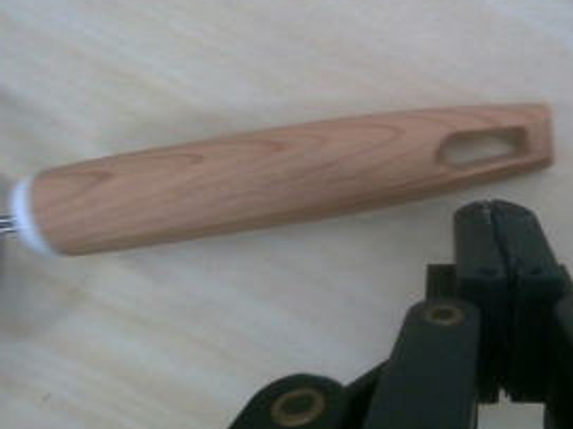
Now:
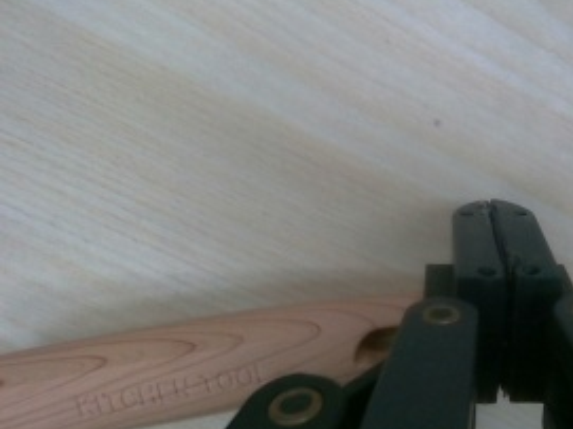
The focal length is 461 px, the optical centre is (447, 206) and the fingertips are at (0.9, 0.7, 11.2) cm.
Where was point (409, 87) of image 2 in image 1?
out of view
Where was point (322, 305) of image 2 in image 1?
[405, 113]
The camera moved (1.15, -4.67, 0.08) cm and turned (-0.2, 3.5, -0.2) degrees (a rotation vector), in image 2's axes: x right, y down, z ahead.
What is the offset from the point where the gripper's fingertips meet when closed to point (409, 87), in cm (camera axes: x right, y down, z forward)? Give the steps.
In image 1: out of view, so can't triangulate
Depth by eye ≈ 12.0 cm
Right of the camera = (x - centre x) * depth / focal length = (409 - 447) * 12.0 / 461 = -1.0 cm
Down from the camera = (y - centre y) * depth / focal length = (87 - 206) * 12.0 / 461 = -3.1 cm
From the fingertips = (right, down, depth) - fingertips = (-1.0, -3.1, 12.0) - (0.9, 0.7, 11.2) = (-1.9, -3.8, 0.8) cm
If I closed now, would that point be between the fingertips? no
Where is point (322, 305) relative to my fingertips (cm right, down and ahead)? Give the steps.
In image 1: (405, 113)
Lens distortion: small
Without the rotation = (405, 113) rotated by (0.2, -3.5, 0.2) degrees = (377, 110)
Disparity in y = 110 - 305 = -195 px
Pixels from centre = 110 - 206 = -96 px
Depth = (focal length * move down - pixels from centre * move ahead) / disparity = (461 * (-4.67) - (-96) * 0.08) / (-195) = (-2152.87 - (-7.68)) / (-195) = -2145.19 / (-195) = 11.0 cm
Right of the camera = (x - centre x) * depth / focal length = (322 - 447) * 11.0 / 461 = -3.0 cm
Down from the camera = (y - centre y) * depth / focal length = (305 - 206) * 11.0 / 461 = 2.4 cm
From the fingertips = (right, down, depth) - fingertips = (-3.0, 2.4, 11.0) - (0.9, 0.7, 11.2) = (-3.9, 1.7, -0.2) cm
If I closed now, would that point be between the fingertips? maybe
